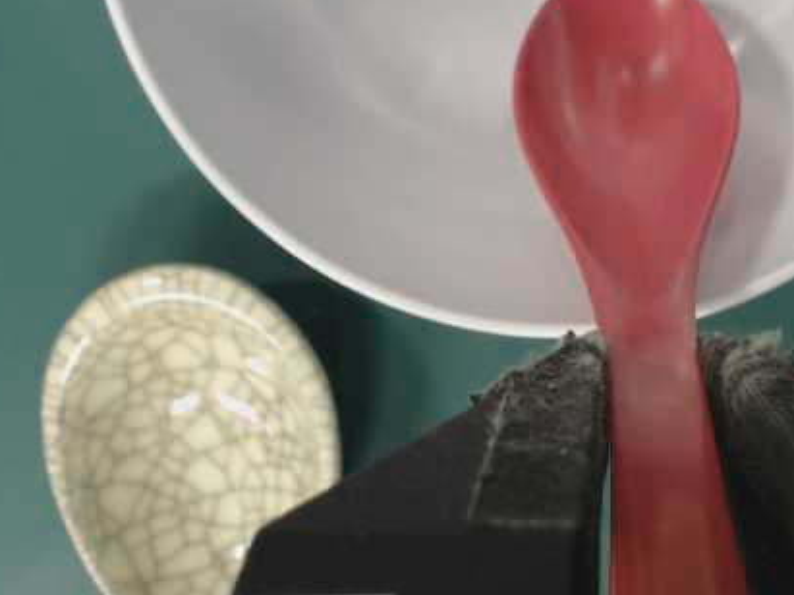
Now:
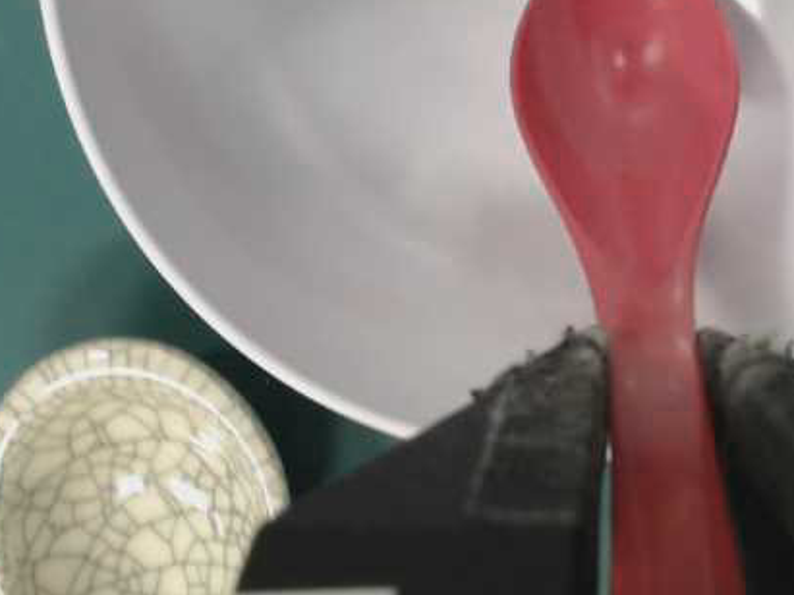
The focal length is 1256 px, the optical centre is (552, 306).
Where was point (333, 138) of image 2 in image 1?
[366, 60]
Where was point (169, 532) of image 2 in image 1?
[223, 459]
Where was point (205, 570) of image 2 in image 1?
[259, 495]
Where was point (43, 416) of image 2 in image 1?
[102, 342]
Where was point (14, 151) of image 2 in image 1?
[70, 98]
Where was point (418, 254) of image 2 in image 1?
[450, 165]
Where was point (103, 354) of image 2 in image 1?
[156, 280]
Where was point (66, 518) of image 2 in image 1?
[126, 446]
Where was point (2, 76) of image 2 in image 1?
[57, 26]
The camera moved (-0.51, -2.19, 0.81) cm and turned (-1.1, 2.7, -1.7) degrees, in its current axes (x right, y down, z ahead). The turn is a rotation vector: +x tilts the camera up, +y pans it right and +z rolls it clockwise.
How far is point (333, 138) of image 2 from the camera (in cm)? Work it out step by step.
In image 1: (366, 60)
Lens distortion: small
Corrected for the turn = (366, 60) rotated by (1.1, -2.7, 1.7) degrees = (312, 26)
Disparity in y = 26 - 138 = -112 px
Pixels from centre = 26 - 306 = -280 px
Depth = (focal length * move down - pixels from centre * move ahead) / disparity = (1256 * (-2.19) - (-280) * 0.81) / (-112) = (-2750.64 - (-226.8)) / (-112) = -2523.84 / (-112) = 22.5 cm
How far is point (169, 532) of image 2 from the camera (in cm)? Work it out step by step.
In image 1: (223, 459)
Lens distortion: small
Corrected for the turn = (223, 459) rotated by (1.1, -2.7, 1.7) degrees = (156, 426)
Disparity in y = 426 - 532 = -106 px
Pixels from centre = 426 - 306 = 120 px
Depth = (focal length * move down - pixels from centre * move ahead) / disparity = (1256 * (-2.19) - 120 * 0.81) / (-106) = (-2750.64 - 97.2) / (-106) = -2847.84 / (-106) = 26.9 cm
